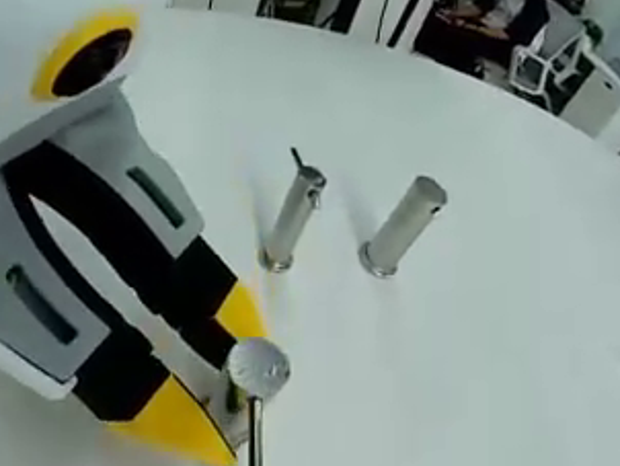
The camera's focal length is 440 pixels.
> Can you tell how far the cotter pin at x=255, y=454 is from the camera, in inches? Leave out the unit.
4.5
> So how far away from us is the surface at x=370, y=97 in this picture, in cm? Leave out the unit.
40.7
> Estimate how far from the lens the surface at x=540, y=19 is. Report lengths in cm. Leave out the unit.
184.4
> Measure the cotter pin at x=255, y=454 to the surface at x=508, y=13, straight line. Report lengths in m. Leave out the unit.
2.440
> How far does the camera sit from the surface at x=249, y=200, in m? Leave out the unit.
0.257
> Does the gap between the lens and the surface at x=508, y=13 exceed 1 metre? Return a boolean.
True
